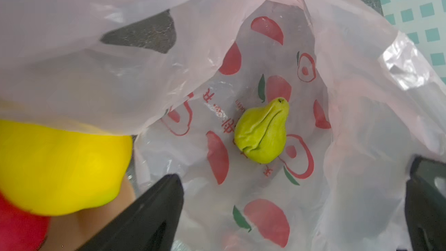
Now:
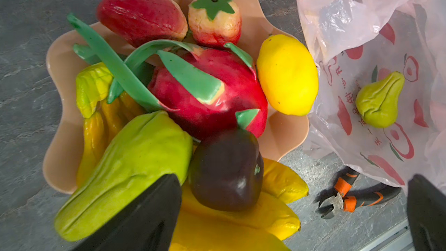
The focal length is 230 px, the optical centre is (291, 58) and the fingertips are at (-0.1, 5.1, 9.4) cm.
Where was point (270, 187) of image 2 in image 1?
out of view
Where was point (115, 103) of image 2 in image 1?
out of view
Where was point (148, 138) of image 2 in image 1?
out of view
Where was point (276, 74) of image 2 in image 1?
[5, 163]
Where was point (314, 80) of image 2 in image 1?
[109, 150]
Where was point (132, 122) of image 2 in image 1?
out of view
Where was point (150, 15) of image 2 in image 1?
out of view
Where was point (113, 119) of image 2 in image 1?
out of view
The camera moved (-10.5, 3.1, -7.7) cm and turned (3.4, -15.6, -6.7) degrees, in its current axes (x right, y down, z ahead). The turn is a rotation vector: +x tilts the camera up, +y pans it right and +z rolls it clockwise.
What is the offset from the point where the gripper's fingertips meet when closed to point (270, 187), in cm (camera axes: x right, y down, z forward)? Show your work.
Match in image 1: out of view, so can't triangulate
Estimated depth ~ 21.5 cm
Right of the camera ~ -2.0 cm
Down from the camera ~ 11.3 cm
Offset = (right, down, depth) - fingertips = (-2.0, 11.3, 21.5) - (-0.1, 5.1, 9.4) = (-1.9, 6.2, 12.1) cm
Between the fingers? no
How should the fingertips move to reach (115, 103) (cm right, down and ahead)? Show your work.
Match in image 1: out of view, so can't triangulate
Estimated depth ~ 20.3 cm
Right of the camera ~ -15.6 cm
Down from the camera ~ 3.7 cm
Offset = (right, down, depth) - fingertips = (-15.6, 3.7, 20.3) - (-0.1, 5.1, 9.4) = (-15.5, -1.4, 10.9) cm
Between the fingers? no
